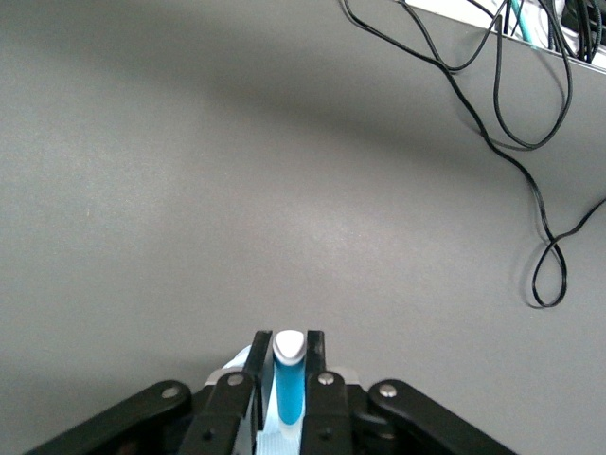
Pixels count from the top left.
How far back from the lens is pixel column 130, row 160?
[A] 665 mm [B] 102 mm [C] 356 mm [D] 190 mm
[C] 356 mm
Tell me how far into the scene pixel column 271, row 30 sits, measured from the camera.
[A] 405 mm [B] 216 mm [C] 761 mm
[A] 405 mm
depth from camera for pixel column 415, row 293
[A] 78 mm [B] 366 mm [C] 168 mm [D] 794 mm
[B] 366 mm
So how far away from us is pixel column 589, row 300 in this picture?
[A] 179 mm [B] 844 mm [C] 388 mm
[C] 388 mm
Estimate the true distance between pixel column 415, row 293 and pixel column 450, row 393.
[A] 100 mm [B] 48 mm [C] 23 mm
[A] 100 mm
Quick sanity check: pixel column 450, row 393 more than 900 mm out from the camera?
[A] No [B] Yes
[A] No
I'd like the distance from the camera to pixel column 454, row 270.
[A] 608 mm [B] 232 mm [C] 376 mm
[C] 376 mm
